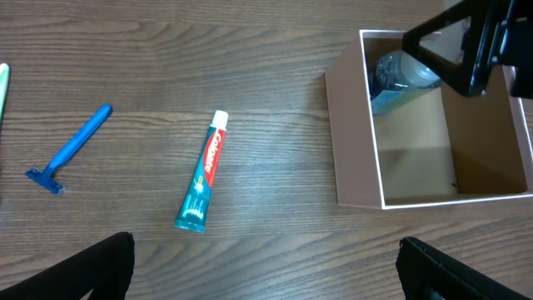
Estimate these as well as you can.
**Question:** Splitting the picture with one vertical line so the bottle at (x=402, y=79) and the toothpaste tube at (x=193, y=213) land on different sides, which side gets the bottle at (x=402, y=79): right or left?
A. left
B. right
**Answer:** B

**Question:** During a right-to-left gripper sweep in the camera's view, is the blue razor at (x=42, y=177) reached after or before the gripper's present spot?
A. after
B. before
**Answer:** A

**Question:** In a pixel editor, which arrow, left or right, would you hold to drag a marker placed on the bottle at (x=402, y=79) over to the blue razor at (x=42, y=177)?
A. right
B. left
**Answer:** B

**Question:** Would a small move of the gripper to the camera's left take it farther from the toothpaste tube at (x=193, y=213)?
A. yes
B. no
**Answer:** B

